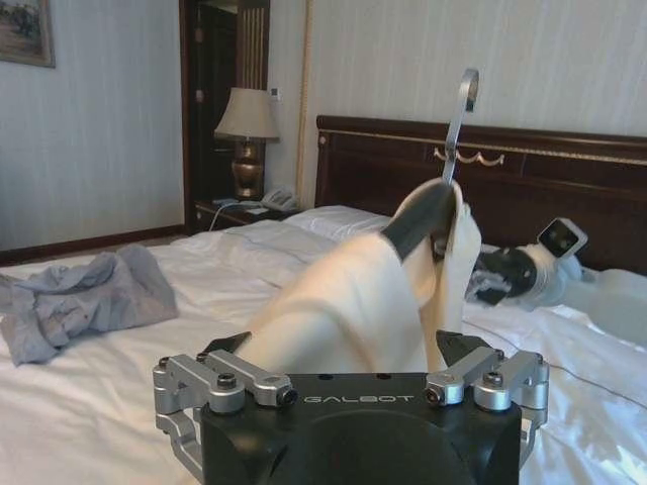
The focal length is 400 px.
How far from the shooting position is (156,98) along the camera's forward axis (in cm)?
345.4

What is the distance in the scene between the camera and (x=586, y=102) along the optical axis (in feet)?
5.30

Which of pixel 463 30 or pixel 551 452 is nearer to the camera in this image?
pixel 551 452

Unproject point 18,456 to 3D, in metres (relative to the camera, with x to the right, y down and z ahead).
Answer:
(-0.492, 0.334, 0.636)

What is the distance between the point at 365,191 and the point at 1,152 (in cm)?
256.0

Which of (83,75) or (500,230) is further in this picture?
(83,75)

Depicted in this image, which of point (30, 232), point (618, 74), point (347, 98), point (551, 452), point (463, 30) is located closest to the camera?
point (551, 452)

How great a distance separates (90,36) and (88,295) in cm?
286.3

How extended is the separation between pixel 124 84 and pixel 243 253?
99.03 inches

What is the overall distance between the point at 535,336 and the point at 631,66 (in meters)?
1.20

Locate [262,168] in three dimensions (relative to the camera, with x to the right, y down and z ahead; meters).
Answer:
(-0.441, -0.565, 2.808)

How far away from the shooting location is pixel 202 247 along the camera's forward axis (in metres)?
1.77

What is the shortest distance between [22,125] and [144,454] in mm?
3094

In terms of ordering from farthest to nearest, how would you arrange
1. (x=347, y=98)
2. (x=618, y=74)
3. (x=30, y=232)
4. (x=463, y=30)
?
(x=30, y=232), (x=347, y=98), (x=463, y=30), (x=618, y=74)

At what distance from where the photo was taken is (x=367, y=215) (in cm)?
223.3

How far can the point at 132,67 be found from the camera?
3.26 m

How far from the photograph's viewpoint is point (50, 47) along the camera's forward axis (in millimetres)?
2818

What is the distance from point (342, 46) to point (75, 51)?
6.777 ft

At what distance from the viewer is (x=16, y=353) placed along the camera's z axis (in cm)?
86.2

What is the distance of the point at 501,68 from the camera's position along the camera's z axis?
5.905 ft

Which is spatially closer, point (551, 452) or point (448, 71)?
point (551, 452)

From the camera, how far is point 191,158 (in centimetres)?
372.9

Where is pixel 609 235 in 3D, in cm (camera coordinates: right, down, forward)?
(116.0, -5.1, 161.2)
